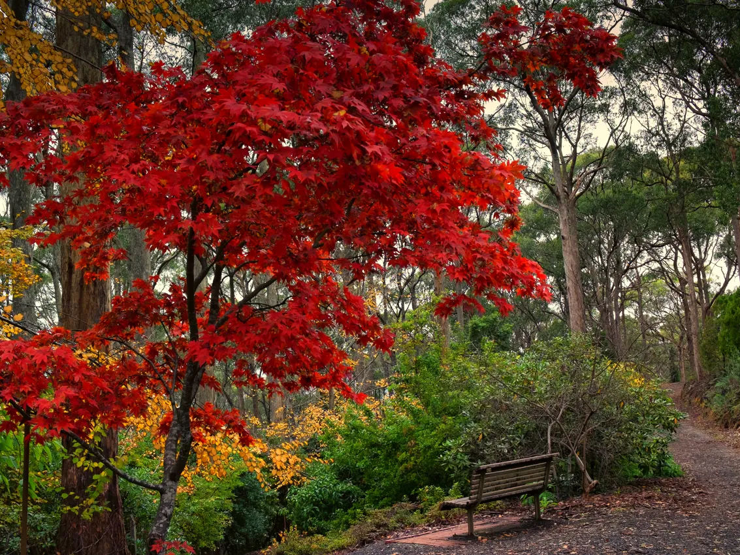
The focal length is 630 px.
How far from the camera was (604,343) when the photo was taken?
929 centimetres

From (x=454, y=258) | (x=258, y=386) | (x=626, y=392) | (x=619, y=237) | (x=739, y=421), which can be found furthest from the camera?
(x=619, y=237)

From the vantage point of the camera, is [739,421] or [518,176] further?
[739,421]

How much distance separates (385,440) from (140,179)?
770 cm

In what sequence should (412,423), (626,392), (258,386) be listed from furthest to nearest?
(412,423) → (626,392) → (258,386)

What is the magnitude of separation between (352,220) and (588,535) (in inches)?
147

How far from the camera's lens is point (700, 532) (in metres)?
5.50

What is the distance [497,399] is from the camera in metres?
8.33

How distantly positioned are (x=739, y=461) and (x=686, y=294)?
2162cm

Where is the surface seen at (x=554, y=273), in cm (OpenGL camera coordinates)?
(939, 18, -3226)

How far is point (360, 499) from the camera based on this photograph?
1071 centimetres

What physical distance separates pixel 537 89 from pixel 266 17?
478 inches

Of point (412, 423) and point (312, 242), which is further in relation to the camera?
point (412, 423)

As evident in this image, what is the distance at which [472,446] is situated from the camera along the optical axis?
8.40m

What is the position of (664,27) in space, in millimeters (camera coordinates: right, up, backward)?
(9315, 7908, -20192)

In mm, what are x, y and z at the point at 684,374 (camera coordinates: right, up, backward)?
(16720, -5165, -34013)

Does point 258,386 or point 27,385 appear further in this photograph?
point 258,386

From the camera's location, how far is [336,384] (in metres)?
4.47

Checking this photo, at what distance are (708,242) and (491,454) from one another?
96.5 feet

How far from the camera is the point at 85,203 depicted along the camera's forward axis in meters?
6.01

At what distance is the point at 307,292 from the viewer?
3.52 meters

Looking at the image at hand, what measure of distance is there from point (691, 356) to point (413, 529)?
79.5 feet

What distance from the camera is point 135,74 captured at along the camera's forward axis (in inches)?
149
